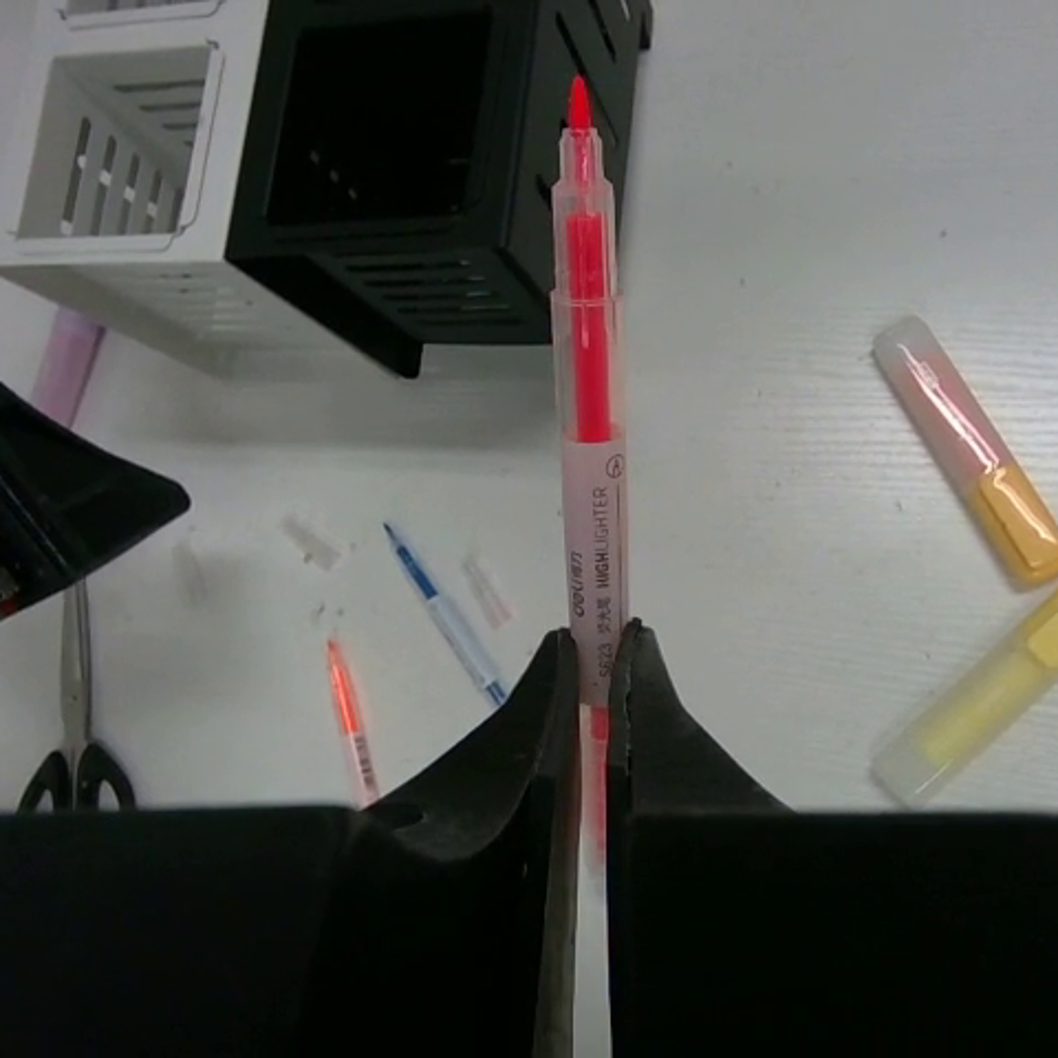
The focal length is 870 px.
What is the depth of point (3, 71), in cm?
52.2
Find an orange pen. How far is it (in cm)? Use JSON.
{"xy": [347, 699], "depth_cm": 39.8}
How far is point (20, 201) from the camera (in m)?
0.323
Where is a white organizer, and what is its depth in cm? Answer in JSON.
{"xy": [164, 144], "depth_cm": 37.9}
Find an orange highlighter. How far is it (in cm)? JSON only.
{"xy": [937, 402], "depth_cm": 35.1}
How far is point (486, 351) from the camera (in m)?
0.413
